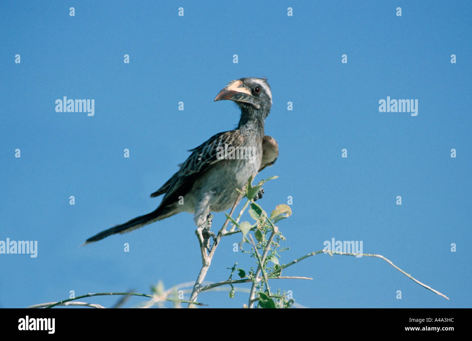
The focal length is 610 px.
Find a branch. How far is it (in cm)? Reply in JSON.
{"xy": [363, 255], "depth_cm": 86.5}
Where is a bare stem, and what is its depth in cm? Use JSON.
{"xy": [209, 258], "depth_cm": 111.8}
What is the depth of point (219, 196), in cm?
151.6
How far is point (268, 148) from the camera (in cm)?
160.9
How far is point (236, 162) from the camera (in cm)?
151.5
